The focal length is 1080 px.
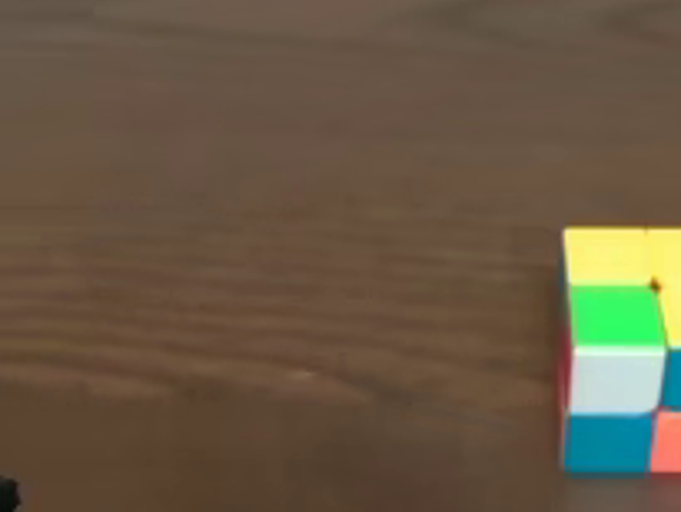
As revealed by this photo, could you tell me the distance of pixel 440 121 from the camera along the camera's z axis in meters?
0.452

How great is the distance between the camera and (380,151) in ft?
1.434

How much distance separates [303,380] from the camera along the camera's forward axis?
345 millimetres

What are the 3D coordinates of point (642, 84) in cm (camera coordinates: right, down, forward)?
(13.5, -7.6, 46.5)

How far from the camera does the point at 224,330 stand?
0.365 meters

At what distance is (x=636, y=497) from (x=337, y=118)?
0.221m

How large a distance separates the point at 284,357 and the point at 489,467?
78mm

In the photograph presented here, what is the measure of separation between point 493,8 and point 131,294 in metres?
0.245

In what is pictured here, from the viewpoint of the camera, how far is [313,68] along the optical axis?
0.494 metres

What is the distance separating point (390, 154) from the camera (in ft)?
1.433

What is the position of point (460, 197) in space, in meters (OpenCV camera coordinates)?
(0.046, -0.022, 0.409)

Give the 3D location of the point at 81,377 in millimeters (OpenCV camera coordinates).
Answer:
(-77, 36, 355)

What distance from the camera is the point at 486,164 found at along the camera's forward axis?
1.396ft

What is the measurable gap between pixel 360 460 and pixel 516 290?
86 millimetres

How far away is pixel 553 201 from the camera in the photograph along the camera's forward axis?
1.328ft

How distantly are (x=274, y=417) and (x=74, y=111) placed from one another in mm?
203

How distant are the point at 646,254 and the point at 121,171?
22.3 cm

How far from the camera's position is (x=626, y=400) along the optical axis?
0.285 meters
